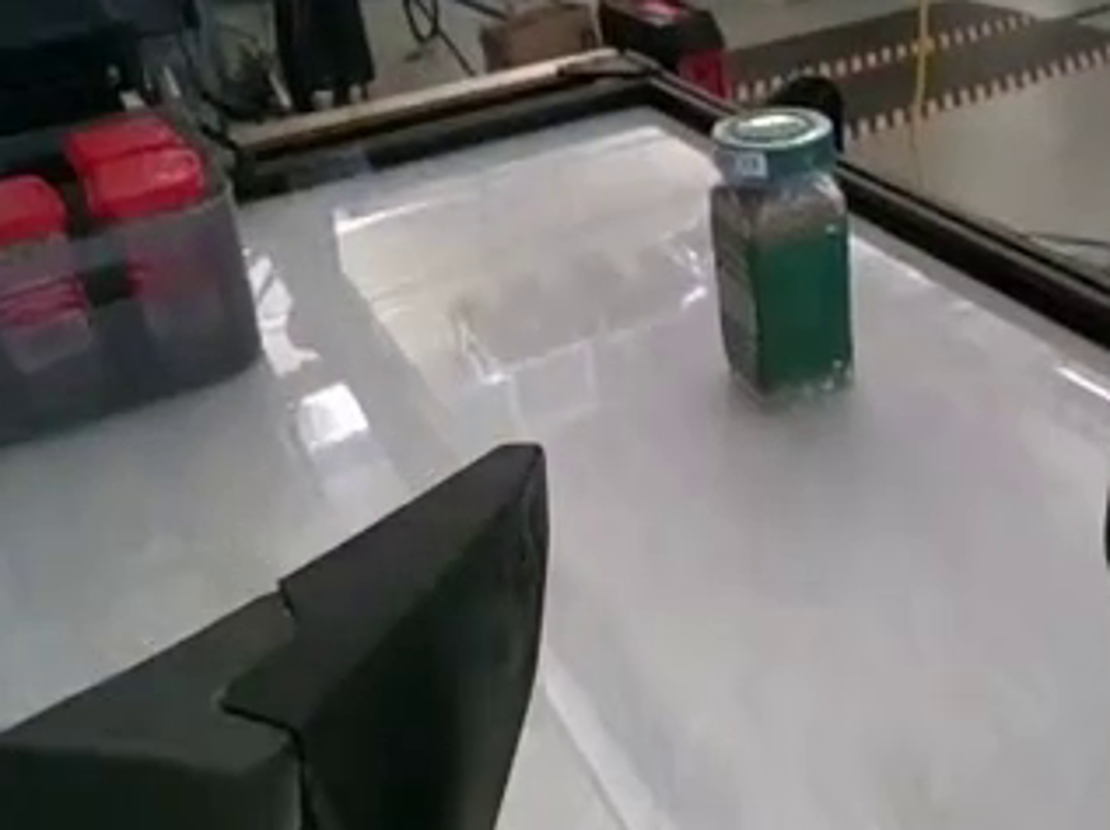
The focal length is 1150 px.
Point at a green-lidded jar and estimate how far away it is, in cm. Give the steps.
Position in the image: (772, 204)
Edge pixels: (772, 109), (789, 392)
Apparent size = sqrt((789 - 772)^2 + (392 - 109)^2) = 284 px
Actual size ≈ 11.2 cm
Depth = focal length * actual size / apparent size = 1150 * 11.2 / 284 = 45.4 cm
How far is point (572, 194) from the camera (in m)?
0.716
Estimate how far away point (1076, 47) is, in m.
3.295
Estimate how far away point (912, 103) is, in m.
2.964
